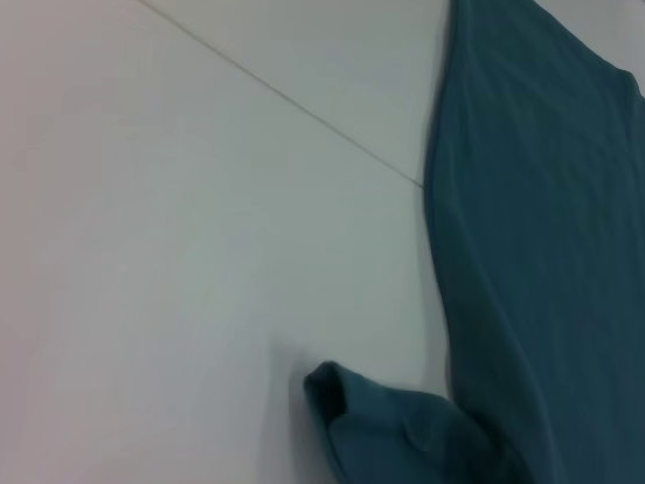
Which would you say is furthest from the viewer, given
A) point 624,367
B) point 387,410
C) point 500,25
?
point 500,25

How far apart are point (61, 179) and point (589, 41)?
524 mm

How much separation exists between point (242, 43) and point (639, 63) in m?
0.49

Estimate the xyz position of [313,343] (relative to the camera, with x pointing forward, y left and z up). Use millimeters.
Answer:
(240, 3, -34)

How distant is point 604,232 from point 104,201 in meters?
0.31

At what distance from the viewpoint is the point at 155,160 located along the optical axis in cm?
24.3

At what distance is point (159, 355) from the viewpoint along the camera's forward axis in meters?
0.20

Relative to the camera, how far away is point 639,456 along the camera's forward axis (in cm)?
31.3

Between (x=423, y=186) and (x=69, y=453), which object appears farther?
(x=423, y=186)

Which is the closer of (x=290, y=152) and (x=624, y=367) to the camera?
(x=290, y=152)

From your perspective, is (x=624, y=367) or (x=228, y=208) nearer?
(x=228, y=208)

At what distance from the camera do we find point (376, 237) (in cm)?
29.3

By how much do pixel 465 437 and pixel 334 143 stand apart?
135 millimetres

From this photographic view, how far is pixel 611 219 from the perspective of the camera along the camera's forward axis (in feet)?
1.43

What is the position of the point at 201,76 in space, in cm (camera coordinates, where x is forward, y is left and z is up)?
(28.2, 4.8, 6.5)

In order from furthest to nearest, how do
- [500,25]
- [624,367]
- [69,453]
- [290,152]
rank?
[500,25] > [624,367] > [290,152] > [69,453]

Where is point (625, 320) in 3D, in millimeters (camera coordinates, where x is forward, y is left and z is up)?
(376, -158, -41)

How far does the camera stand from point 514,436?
261mm

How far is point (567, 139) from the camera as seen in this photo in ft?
1.51

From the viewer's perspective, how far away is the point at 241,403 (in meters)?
0.21

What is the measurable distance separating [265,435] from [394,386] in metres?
0.06

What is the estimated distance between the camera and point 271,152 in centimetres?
28.2

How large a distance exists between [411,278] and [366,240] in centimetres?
2.5
